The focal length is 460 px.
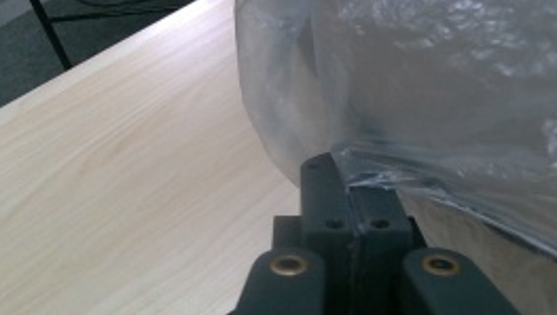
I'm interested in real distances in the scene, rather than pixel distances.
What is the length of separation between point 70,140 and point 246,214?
173 millimetres

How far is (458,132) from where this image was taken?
0.13 m

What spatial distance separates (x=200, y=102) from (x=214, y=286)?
169 millimetres

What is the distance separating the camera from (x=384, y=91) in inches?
5.17

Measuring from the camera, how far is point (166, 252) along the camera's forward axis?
1.143ft

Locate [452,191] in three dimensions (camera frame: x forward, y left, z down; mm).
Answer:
(119, -46, 9)

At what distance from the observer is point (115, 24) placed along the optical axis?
1.43 m

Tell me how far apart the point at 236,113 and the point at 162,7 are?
119.4 centimetres

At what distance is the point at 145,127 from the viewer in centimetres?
40.9

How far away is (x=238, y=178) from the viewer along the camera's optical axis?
377 millimetres

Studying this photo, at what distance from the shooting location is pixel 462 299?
64mm

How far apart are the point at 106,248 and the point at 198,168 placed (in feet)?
0.31

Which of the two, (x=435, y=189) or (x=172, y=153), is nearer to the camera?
(x=435, y=189)

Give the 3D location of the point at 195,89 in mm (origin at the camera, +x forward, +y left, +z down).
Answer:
(428, 76, -62)

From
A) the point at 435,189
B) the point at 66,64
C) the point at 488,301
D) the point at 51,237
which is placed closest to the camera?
the point at 488,301

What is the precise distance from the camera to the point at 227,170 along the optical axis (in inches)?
15.04

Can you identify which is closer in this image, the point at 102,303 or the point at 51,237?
the point at 102,303

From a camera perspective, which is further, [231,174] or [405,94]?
[231,174]

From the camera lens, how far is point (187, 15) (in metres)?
0.48

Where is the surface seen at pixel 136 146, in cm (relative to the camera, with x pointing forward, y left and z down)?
(39.9, 12.1, -0.9)

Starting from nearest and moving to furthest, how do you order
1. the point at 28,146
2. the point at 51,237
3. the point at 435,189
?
the point at 435,189 < the point at 51,237 < the point at 28,146

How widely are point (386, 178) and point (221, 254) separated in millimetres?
256

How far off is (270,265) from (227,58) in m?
0.39
